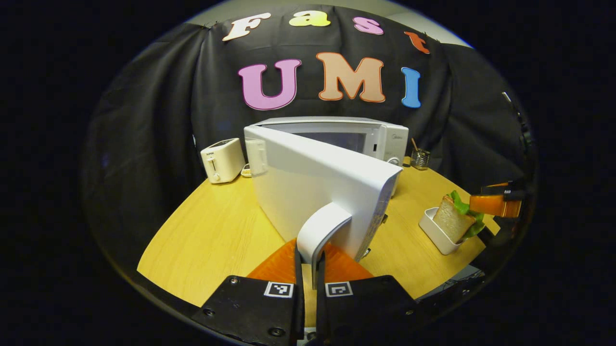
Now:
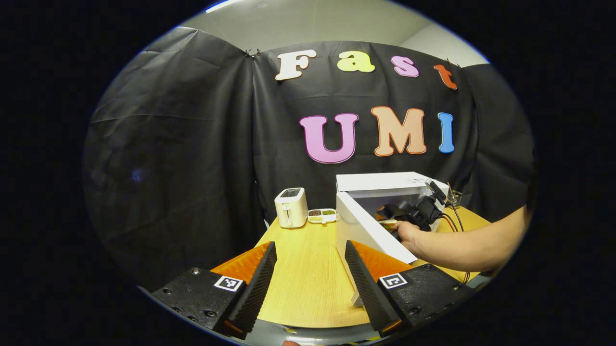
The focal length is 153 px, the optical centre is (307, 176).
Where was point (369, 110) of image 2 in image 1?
[315, 55]
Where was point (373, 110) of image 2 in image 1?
[319, 55]
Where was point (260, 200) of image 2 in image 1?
[199, 159]
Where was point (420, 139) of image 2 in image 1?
[378, 88]
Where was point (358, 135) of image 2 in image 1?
[300, 80]
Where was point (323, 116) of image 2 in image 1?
[262, 63]
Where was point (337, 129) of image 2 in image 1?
[277, 75]
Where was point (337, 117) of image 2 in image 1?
[277, 63]
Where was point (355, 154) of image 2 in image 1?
[297, 99]
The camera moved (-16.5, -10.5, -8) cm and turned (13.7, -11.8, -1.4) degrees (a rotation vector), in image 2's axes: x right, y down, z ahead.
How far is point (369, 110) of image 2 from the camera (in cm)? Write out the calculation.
Same point in image 1: (315, 55)
Lens distortion: too large to triangulate
Depth ≈ 73.1 cm
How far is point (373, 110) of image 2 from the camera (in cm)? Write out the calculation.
Same point in image 1: (319, 55)
Lens distortion: too large to triangulate
Depth ≈ 71.5 cm
